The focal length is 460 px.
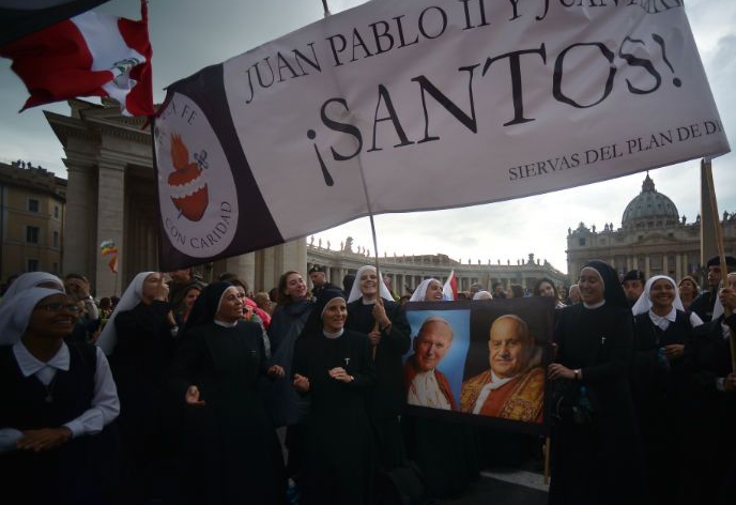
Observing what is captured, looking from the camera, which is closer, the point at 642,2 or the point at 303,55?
the point at 642,2

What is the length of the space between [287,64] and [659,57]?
2323 millimetres

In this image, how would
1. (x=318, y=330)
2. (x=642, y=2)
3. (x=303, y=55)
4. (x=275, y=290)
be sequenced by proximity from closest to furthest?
(x=642, y=2) < (x=303, y=55) < (x=318, y=330) < (x=275, y=290)

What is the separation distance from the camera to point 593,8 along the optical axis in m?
2.64

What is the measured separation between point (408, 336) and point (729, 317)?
7.28ft

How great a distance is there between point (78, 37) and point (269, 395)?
350 cm

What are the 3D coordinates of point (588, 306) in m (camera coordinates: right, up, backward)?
(1.74, -0.43, -3.61)

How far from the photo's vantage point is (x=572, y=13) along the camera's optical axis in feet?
8.73

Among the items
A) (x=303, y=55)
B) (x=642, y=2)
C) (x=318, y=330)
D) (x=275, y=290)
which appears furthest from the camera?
(x=275, y=290)

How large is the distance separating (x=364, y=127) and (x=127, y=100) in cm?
193

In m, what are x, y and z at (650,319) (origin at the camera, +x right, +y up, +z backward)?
(2.63, -0.62, -4.24)

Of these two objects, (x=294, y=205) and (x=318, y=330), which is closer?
(x=294, y=205)

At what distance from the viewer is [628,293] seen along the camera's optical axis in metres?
5.58

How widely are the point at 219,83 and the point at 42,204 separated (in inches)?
2203

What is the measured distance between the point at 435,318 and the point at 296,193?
148 cm

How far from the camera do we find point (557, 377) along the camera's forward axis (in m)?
3.15

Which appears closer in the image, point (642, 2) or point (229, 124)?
point (642, 2)

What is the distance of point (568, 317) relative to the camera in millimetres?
3691

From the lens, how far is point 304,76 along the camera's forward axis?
3.26 metres

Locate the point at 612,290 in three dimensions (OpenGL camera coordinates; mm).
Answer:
(1870, -291, -3500)

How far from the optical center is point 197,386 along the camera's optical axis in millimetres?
3457

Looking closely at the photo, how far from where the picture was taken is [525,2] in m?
2.74

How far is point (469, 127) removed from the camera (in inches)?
112
